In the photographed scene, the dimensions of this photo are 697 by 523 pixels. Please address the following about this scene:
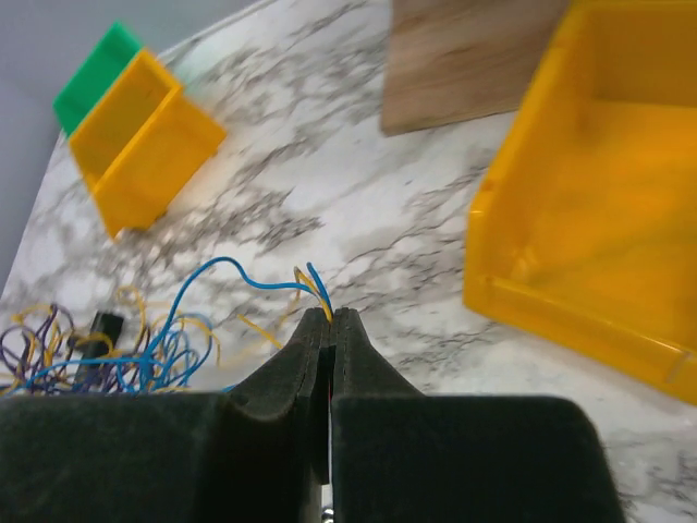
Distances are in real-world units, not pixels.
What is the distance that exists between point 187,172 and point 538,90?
37.8 centimetres

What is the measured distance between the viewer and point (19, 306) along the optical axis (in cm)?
57.7

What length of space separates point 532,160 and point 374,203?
13.7 centimetres

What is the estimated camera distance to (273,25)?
1.673ft

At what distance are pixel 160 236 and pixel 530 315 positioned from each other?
397 millimetres

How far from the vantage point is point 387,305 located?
0.310 meters

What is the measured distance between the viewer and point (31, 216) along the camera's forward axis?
65.7cm

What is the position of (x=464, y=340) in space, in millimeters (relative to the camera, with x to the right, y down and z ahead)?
(73, 49, 275)

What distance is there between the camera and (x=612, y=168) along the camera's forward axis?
0.867ft

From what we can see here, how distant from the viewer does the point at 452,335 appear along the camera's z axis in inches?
11.01

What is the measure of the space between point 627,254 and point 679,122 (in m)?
0.088

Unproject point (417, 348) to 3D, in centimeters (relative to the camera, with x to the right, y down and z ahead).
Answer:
(4.5, 5.7, 28.8)

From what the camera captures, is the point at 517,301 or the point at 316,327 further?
the point at 517,301

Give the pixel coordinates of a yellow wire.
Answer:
(327,309)

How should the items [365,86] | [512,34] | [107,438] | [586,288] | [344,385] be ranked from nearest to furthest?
[107,438], [344,385], [586,288], [512,34], [365,86]

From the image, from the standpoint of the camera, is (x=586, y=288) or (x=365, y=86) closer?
(x=586, y=288)

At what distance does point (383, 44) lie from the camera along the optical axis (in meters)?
0.406

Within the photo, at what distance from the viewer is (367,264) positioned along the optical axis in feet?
1.083
